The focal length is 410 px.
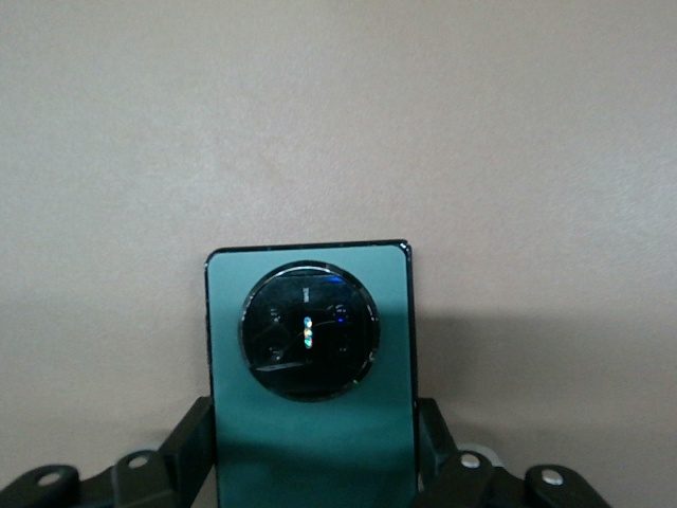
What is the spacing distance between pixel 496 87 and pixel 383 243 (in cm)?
7.5

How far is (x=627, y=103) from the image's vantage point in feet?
0.496

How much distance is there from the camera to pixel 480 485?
0.099m

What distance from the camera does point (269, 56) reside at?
151 mm

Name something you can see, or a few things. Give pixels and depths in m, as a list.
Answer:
- phone (308, 422): 0.132 m

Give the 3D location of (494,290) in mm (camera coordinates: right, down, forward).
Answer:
(57, 12, 151)

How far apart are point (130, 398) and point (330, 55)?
0.147 m

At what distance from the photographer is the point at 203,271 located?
5.94 inches

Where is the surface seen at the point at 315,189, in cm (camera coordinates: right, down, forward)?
(-1.0, -2.5, 15.1)

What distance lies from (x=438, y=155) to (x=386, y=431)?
98 millimetres

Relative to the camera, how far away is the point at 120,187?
15.1cm

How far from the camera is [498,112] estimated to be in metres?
0.151

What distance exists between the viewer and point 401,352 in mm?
132

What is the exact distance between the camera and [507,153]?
15.1cm

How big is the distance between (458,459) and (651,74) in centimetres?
15.4
